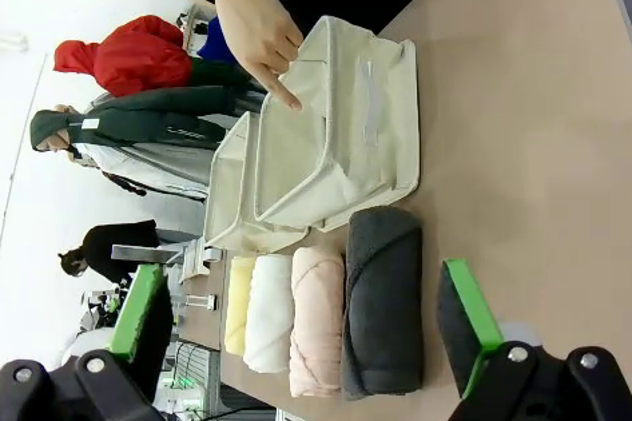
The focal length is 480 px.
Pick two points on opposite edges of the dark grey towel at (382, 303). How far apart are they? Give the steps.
True span ~ 8.1 cm
Edge pixels: (346, 303), (420, 303)
Span in the image = 420 - 346 = 74 px
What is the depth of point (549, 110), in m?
0.405
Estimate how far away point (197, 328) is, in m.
2.384
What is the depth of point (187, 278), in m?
2.824
